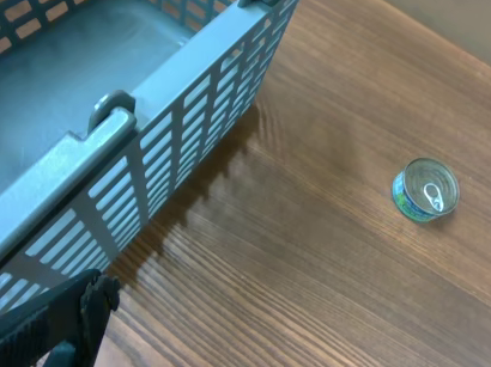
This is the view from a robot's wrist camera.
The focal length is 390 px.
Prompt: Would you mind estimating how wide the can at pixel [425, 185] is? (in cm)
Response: 8.3 cm

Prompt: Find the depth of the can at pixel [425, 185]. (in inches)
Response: 18.6 in

